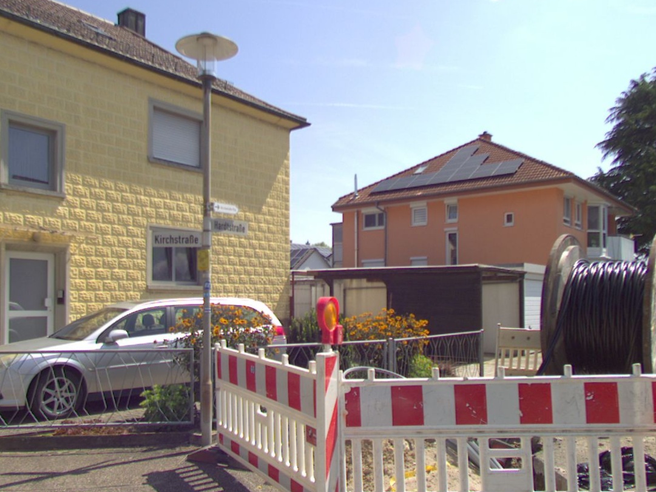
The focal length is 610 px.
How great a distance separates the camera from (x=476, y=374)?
487 inches

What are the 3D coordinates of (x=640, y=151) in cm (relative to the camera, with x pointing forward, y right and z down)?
(4593, 2211, -641)

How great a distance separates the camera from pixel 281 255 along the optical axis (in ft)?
57.0

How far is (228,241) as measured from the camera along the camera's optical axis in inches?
617

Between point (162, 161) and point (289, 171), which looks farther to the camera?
point (289, 171)

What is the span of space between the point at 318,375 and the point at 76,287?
6815 millimetres

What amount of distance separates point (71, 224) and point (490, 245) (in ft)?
74.1

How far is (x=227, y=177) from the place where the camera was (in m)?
15.8

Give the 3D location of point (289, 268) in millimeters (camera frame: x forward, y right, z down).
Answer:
(17645, -1147, 647)

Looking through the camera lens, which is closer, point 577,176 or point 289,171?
point 289,171

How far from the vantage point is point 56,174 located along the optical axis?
11.9 m

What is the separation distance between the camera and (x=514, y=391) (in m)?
10.3

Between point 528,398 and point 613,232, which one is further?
point 613,232

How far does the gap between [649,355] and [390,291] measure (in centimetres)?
836

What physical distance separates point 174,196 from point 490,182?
1961 centimetres

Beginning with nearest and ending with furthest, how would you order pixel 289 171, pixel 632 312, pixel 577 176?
1. pixel 632 312
2. pixel 289 171
3. pixel 577 176

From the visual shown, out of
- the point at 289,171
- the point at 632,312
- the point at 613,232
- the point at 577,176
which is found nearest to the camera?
the point at 632,312

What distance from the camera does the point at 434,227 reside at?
106ft

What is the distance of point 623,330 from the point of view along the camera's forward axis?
8.30 m

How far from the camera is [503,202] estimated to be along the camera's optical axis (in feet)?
99.3

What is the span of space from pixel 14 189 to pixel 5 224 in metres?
0.66

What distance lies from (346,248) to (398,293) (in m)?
19.6

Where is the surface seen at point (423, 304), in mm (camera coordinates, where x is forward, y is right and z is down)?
(15337, 2372, 1434)
